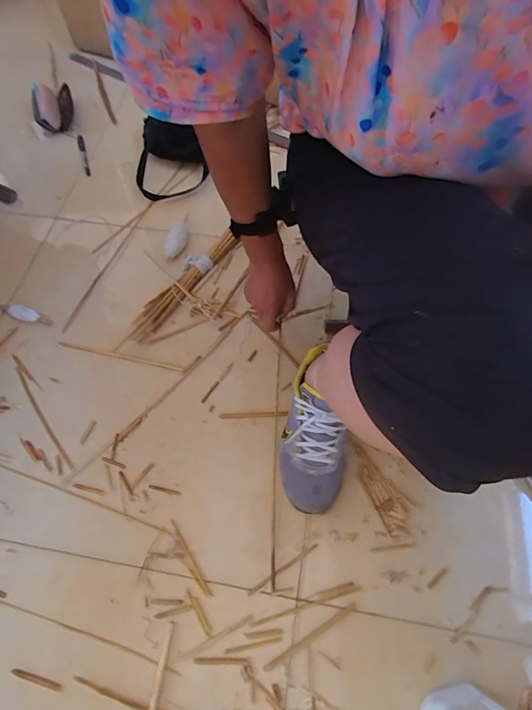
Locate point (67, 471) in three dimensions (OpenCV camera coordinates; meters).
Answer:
(-0.296, 0.173, 0.593)

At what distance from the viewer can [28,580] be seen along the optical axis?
52.2 cm

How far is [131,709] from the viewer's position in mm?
468

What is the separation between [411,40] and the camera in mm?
209

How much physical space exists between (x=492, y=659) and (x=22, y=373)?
2.582 ft

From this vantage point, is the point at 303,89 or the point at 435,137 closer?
the point at 435,137

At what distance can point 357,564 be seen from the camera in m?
0.529

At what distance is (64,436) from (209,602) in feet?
1.068

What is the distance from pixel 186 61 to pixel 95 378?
0.529 meters

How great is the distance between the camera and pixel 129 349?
66.9 cm

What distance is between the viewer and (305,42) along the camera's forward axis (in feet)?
0.856

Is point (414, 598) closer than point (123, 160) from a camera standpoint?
Yes

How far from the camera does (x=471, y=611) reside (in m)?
0.503

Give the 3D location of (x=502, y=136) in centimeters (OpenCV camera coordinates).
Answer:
(14.7, -13.6, 24.7)

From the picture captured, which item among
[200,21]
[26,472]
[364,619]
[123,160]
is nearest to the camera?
[200,21]

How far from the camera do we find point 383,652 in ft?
1.597

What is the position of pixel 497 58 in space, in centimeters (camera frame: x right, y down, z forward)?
(11.9, -15.3, 20.5)

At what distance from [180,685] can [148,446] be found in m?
0.298

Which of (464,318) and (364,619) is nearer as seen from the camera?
(464,318)

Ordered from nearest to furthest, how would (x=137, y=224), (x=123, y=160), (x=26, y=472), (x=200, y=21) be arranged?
(x=200, y=21) < (x=26, y=472) < (x=137, y=224) < (x=123, y=160)

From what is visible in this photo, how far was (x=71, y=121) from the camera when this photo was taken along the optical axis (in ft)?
3.169

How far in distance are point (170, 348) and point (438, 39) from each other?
0.565 meters

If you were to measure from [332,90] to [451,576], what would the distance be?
56.7 centimetres
